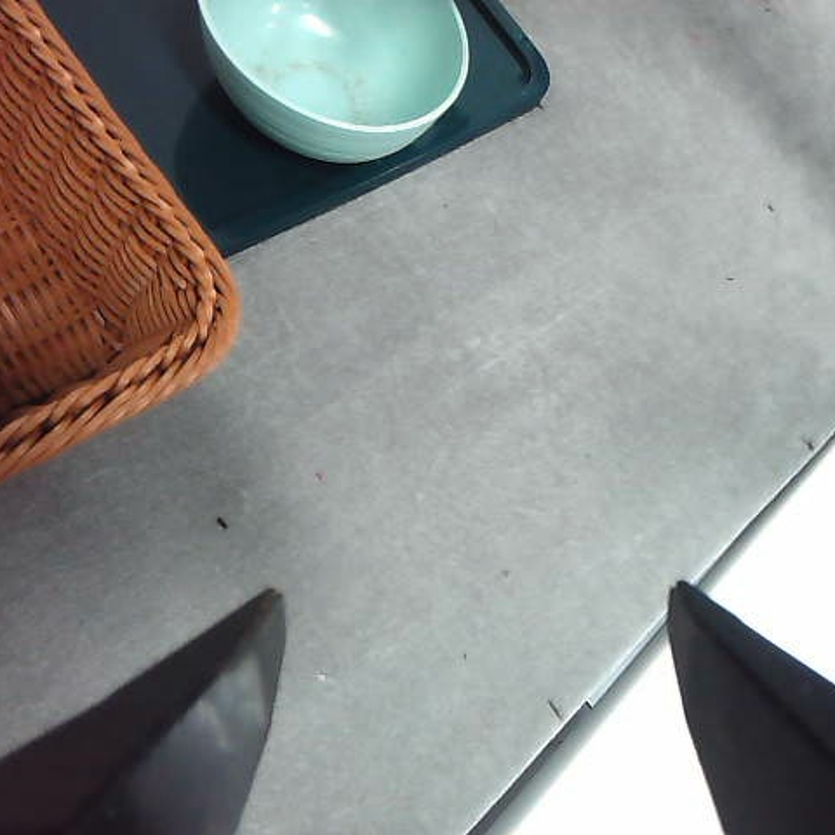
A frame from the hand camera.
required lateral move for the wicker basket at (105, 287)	Left.
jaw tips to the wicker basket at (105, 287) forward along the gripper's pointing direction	20 cm.
